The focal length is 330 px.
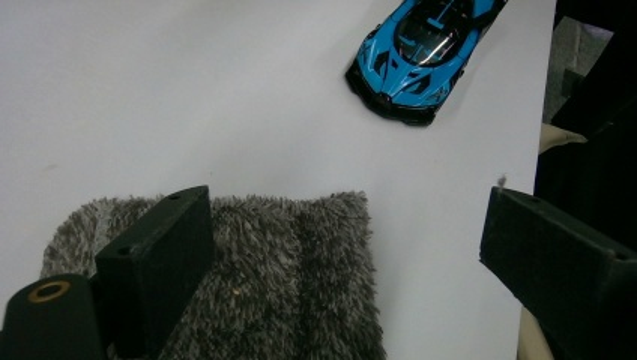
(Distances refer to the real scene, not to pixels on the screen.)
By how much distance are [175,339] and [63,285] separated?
69 mm

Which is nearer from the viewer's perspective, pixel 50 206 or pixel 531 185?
pixel 50 206

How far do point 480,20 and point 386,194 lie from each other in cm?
14.8

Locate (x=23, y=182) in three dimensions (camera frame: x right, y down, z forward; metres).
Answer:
(-0.151, 0.001, 0.165)

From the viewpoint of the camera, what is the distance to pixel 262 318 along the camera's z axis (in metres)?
0.128

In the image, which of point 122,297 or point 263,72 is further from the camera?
point 263,72

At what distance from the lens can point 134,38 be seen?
21.7 cm

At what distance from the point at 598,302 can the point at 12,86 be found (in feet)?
0.902

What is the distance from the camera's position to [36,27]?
0.684ft

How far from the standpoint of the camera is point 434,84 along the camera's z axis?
208 mm

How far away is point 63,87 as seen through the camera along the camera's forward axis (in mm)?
192

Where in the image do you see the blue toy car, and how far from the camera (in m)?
[421,51], 0.217 m

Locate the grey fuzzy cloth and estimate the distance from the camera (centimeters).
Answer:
(301,270), 14.6 centimeters

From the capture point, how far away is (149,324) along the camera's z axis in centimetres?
6.3

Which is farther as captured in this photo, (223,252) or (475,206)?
(475,206)

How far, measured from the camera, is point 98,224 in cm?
13.2

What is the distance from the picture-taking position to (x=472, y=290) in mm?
174

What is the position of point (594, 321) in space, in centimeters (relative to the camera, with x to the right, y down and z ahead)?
(5.5, 2.8, 6.5)

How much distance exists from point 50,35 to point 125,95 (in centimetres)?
7.0
